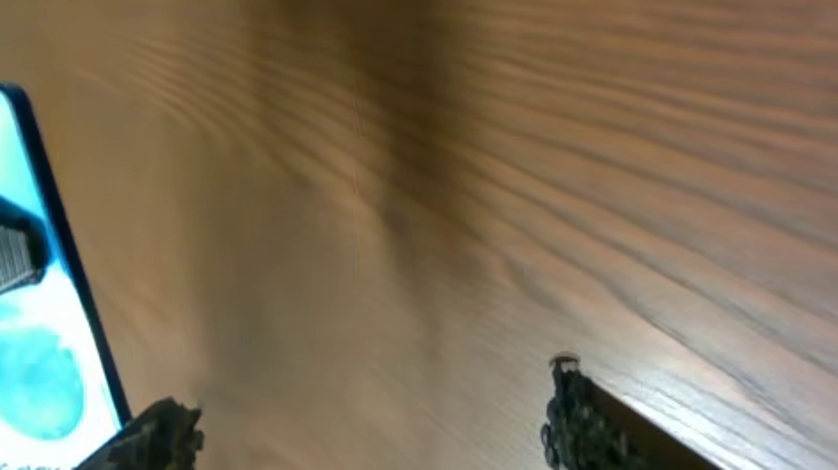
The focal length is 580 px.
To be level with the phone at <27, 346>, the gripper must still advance 9.5 centimeters.
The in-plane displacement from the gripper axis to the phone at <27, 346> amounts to 11.4 centimeters left and 5.2 centimeters down.
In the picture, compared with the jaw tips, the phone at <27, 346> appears higher.
